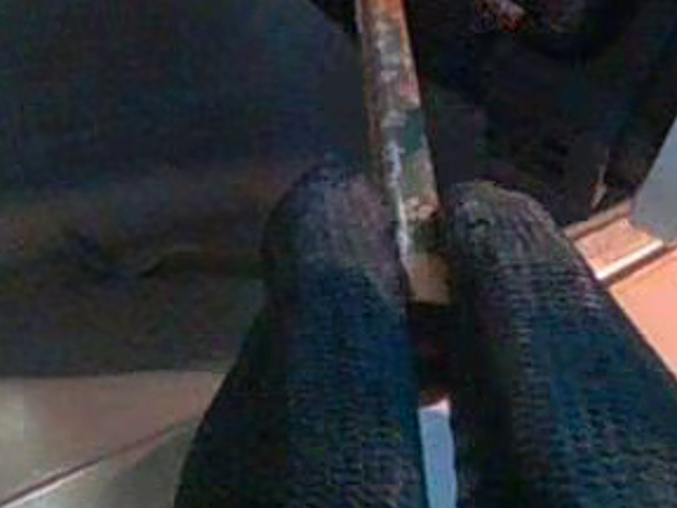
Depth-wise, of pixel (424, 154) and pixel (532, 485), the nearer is pixel (532, 485).
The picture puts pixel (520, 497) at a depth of 6.6 cm.
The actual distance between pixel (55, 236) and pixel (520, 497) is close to 52.1 cm.
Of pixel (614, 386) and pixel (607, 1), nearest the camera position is pixel (614, 386).
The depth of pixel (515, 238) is 8.4 cm.
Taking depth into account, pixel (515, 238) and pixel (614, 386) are 1.9 cm apart.
